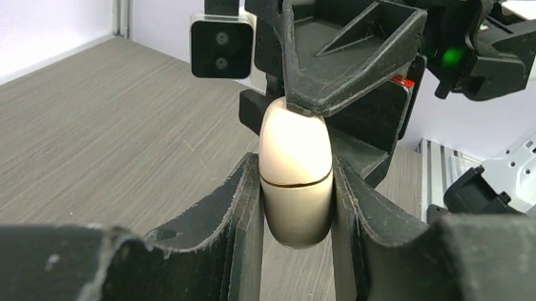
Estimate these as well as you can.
Query: Please report the distance between the lens and the earbud located at (296, 156).
Result: 111 mm
Query: Quick check: width of the earbud located at (296, 156)?
Result: 22 mm
Query: What's the physical length of the earbud located at (296, 156)?
Result: 43 mm
